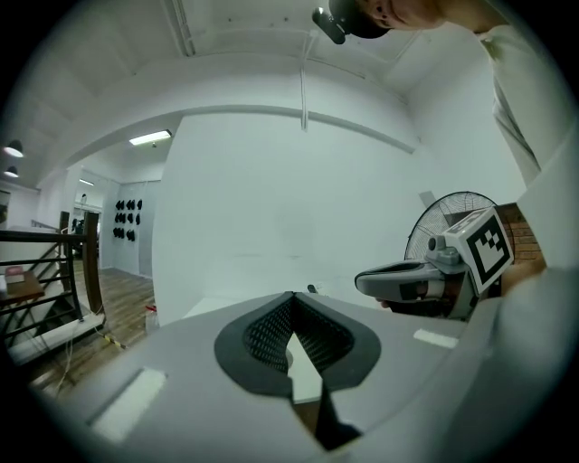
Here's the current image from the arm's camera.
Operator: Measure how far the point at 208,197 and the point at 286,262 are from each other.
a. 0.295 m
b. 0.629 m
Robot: b
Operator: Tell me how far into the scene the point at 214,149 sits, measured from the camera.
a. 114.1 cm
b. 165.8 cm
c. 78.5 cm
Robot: c
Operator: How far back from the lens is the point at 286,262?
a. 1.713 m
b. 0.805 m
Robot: b
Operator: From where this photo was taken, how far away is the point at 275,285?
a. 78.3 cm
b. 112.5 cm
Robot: a
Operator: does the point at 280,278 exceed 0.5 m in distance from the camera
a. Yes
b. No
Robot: a
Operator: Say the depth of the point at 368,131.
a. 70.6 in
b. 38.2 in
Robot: b
